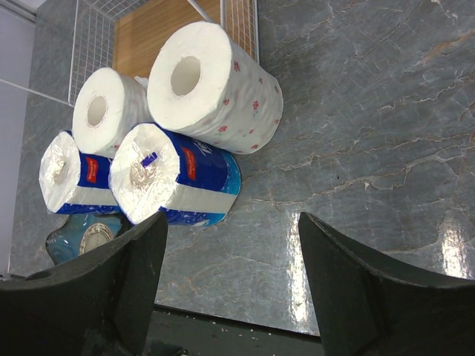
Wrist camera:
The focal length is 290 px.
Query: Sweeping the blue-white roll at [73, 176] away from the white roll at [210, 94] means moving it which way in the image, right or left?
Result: left
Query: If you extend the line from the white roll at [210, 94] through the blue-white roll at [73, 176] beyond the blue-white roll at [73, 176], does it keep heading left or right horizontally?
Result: left
